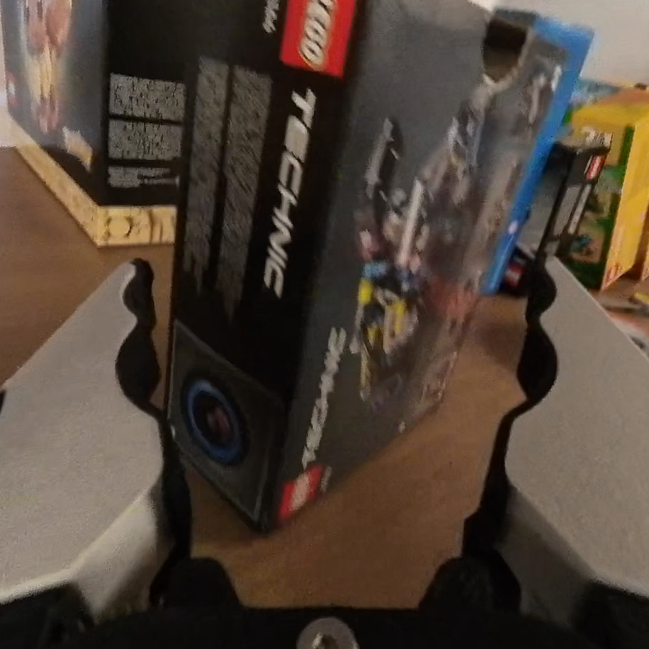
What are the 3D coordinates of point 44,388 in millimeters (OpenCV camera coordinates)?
(-48, 11, 90)

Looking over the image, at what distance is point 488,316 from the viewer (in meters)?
0.421

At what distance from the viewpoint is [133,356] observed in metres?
0.099

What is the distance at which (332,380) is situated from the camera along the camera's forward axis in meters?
0.178

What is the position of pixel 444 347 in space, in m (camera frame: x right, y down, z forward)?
(0.061, 0.011, 0.254)

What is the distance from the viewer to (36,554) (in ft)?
0.215

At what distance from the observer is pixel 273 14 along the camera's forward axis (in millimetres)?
130

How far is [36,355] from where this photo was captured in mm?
97

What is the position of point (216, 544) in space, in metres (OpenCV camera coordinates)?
(-0.039, 0.081, 0.195)

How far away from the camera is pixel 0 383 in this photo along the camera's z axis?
0.804 feet

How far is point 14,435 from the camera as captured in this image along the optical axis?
8.1cm

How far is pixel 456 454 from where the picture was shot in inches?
10.33
